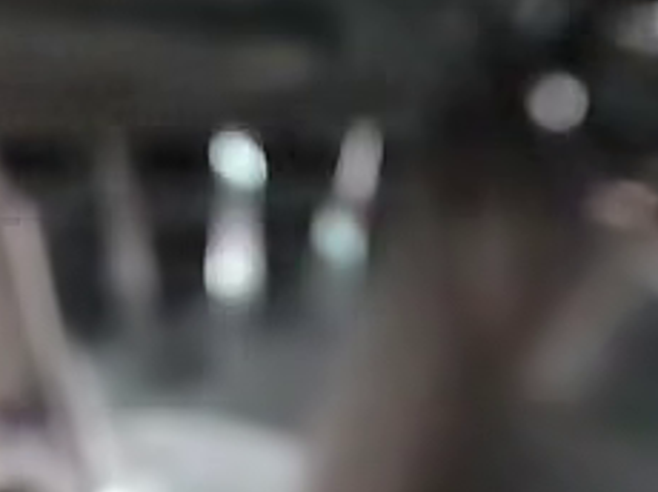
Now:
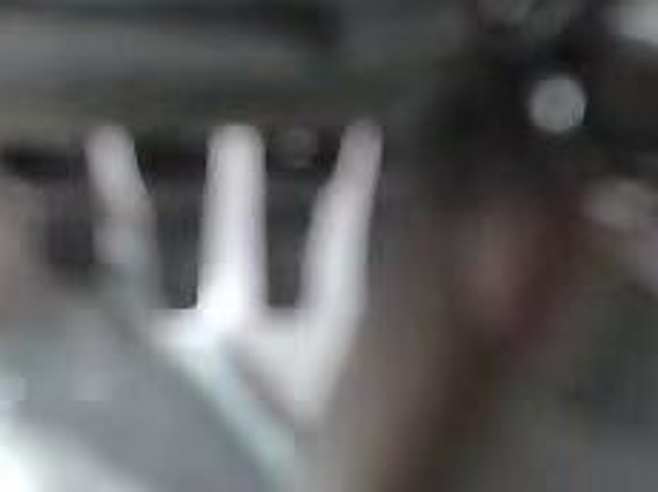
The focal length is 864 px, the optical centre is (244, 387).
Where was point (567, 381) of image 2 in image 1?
on the gripper
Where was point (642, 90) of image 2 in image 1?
on the gripper
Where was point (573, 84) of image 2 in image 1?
on the gripper
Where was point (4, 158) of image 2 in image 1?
on the gripper
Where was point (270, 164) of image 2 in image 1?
on the gripper
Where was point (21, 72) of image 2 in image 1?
on the gripper
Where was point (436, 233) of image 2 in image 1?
on the gripper
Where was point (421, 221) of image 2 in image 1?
on the gripper
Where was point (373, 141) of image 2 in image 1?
on the gripper
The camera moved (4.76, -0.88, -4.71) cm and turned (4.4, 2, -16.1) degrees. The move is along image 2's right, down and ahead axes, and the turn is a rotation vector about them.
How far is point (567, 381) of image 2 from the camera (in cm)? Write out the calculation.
Same point in image 1: it moves with the camera, so can't triangulate
Depth ≈ 5.3 cm
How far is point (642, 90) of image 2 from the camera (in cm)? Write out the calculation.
Same point in image 1: it moves with the camera, so can't triangulate
Depth ≈ 5.2 cm
